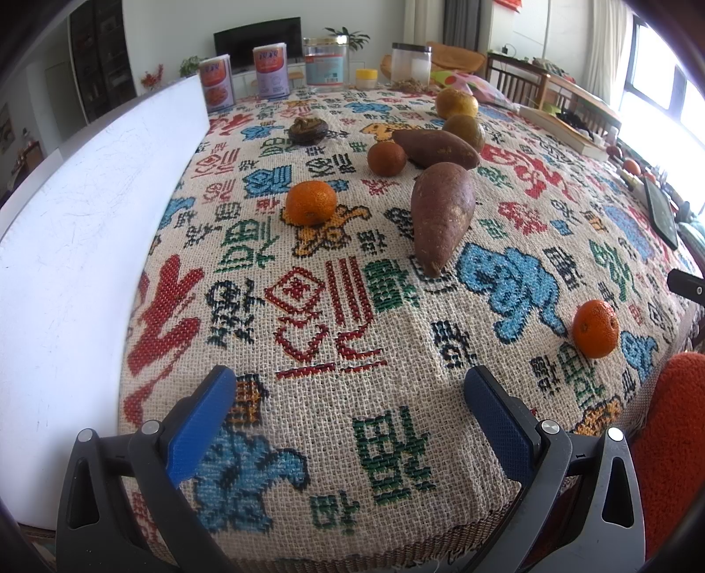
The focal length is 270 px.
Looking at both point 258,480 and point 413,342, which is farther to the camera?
point 413,342

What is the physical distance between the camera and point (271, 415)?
102 millimetres

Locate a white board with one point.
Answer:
(79,247)

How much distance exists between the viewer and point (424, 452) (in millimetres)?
91

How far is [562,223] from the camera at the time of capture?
18.5cm

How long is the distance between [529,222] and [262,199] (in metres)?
0.214

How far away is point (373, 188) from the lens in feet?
0.654

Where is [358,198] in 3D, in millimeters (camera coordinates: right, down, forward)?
(7, -67, 188)

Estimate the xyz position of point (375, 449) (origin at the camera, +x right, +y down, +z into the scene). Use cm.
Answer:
(1.0, 6.2, 9.4)

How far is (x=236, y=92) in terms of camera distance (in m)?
1.995

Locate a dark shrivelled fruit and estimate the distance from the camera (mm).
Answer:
[309,129], 241 mm

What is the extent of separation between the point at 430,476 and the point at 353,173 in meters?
0.217

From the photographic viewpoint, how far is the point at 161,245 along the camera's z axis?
167 mm

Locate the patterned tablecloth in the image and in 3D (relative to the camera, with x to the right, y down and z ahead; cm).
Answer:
(397, 309), at (2.3, 0.8, 13.1)

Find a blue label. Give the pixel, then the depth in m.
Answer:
(325, 63), 0.385 m

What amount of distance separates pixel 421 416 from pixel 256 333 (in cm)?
8.5

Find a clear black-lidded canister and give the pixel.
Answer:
[411, 63]

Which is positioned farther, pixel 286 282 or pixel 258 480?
pixel 286 282

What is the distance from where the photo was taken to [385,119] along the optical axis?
1.035 ft

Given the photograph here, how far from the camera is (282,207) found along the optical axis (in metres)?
0.186

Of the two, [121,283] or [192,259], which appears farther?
[192,259]

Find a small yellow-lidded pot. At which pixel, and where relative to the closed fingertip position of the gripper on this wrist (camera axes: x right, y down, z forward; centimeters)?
(367, 78), offset (3.8, -47.4, 30.3)

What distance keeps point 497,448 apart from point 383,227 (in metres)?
0.139
